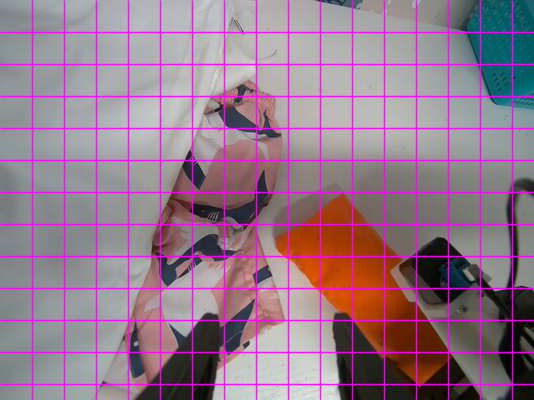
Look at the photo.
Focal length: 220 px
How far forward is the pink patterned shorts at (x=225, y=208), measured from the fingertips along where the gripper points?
0.146 metres
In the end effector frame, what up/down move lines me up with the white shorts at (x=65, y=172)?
up: 0.015 metres
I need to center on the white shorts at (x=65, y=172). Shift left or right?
left
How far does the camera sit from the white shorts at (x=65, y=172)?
0.201 metres
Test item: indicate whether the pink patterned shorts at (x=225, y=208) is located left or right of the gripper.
left
